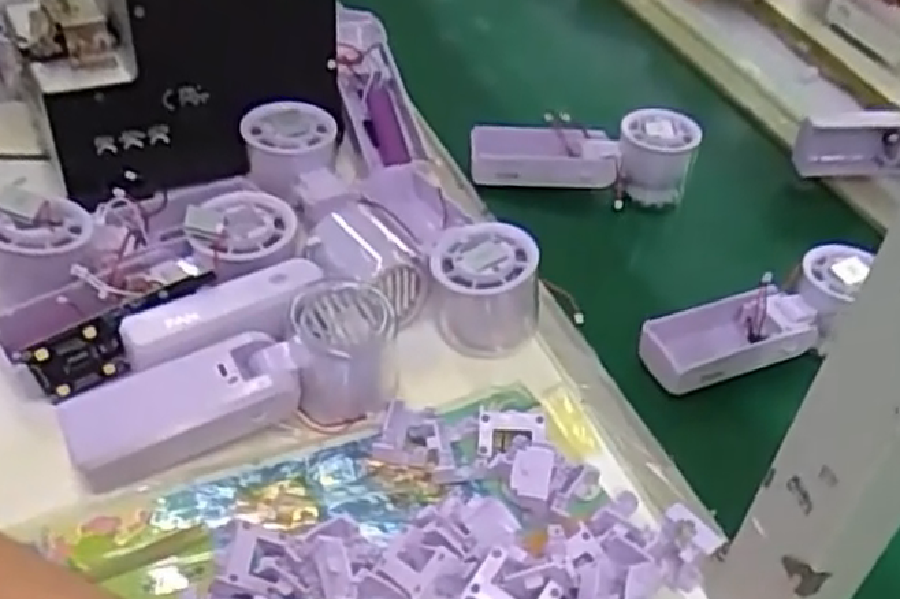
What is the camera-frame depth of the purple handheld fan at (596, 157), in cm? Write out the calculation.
Edges: (470, 168), (696, 153)
True span across the line of sight ≈ 16.8 cm
Span in the image = √((696 - 470)² + (168 - 153)²) = 226 px
Focal length ≈ 940 px
Distance = focal length · true span / span in the image = 940 · 16.8 / 226 = 69.9 cm
